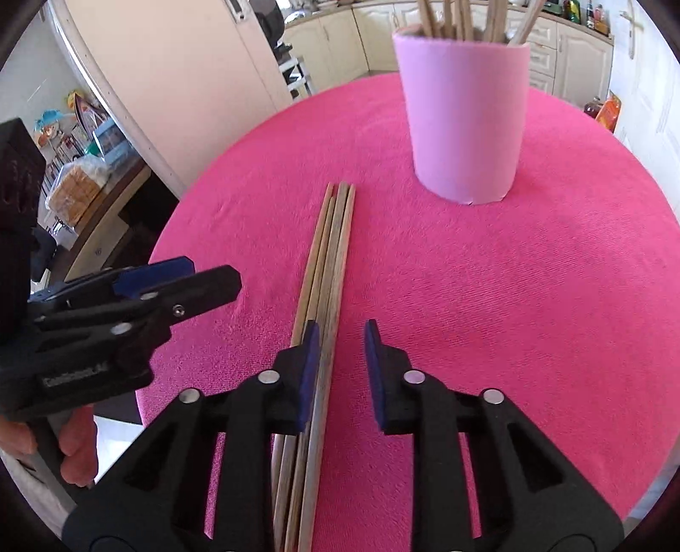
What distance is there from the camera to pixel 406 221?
0.569ft

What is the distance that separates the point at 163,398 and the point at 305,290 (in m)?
0.14

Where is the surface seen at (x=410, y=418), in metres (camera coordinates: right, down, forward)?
(0.021, 0.048, 0.068)

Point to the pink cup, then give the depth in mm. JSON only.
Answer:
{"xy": [463, 123], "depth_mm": 116}

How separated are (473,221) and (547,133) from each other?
167mm

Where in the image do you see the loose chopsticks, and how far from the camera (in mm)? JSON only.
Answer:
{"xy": [330, 255], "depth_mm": 172}

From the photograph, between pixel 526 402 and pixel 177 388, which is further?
pixel 177 388

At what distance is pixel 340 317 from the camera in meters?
0.15

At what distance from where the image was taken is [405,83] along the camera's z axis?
123 mm

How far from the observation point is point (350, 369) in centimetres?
13.2

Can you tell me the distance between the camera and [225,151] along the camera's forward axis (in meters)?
0.32

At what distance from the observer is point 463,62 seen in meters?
0.09

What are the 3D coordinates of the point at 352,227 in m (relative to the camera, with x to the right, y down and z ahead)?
(0.008, -0.024, 0.183)

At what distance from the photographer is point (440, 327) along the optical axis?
0.13 m

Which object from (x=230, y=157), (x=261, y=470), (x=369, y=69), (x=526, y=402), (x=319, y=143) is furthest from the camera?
(x=369, y=69)

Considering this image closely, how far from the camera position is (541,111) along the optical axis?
20.5 centimetres

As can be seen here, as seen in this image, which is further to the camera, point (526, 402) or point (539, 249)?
point (539, 249)

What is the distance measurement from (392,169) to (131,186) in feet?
1.49
